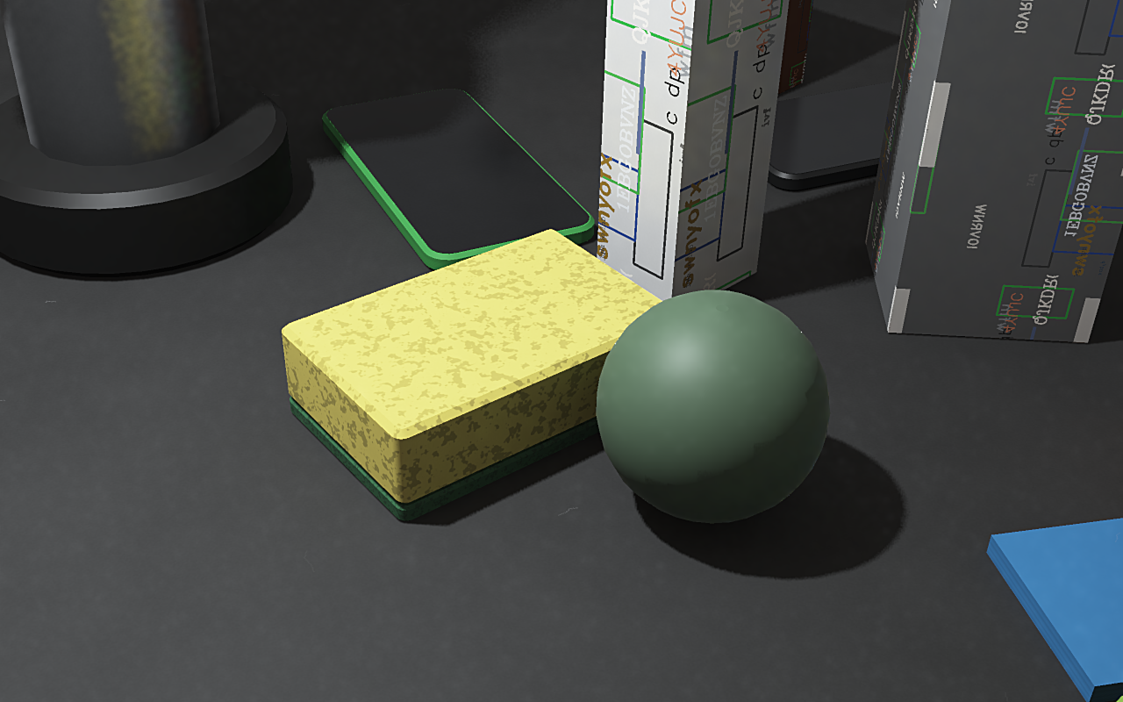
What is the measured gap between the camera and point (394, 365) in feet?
1.31

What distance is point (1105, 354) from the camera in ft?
1.55

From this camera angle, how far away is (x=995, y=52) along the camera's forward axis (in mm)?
418

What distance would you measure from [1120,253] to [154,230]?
1.224 ft

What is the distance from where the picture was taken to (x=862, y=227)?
54.4 centimetres

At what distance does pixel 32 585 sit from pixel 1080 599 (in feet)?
0.94

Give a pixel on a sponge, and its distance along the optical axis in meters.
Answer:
[461, 369], 0.398 meters

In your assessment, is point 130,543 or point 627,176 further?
point 627,176

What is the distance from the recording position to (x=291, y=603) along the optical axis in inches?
14.33

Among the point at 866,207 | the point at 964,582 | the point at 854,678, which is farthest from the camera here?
the point at 866,207

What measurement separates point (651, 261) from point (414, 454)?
13.8cm

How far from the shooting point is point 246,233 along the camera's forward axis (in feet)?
1.69

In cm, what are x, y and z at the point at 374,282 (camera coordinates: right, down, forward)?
(-7.0, -2.5, 50.1)

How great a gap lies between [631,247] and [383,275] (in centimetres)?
9.5

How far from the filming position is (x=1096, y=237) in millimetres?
452

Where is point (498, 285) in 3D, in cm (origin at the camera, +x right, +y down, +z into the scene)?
(-2.1, -2.1, 43.8)

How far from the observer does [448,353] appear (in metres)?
0.41

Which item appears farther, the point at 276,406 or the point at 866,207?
the point at 866,207
